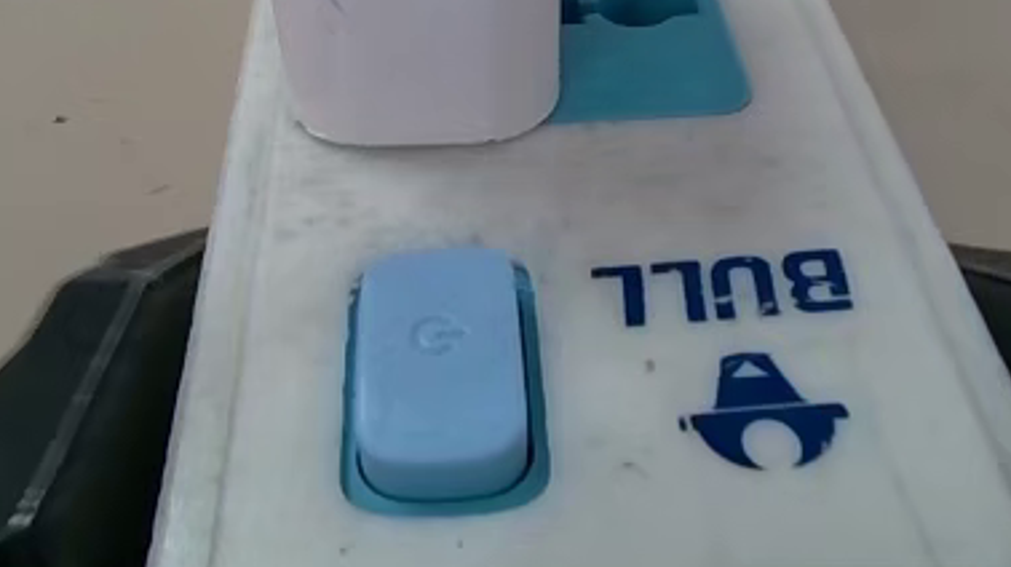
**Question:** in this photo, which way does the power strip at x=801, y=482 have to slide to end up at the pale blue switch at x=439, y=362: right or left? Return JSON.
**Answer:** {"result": "left"}

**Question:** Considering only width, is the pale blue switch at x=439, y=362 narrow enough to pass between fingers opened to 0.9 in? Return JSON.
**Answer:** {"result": true}

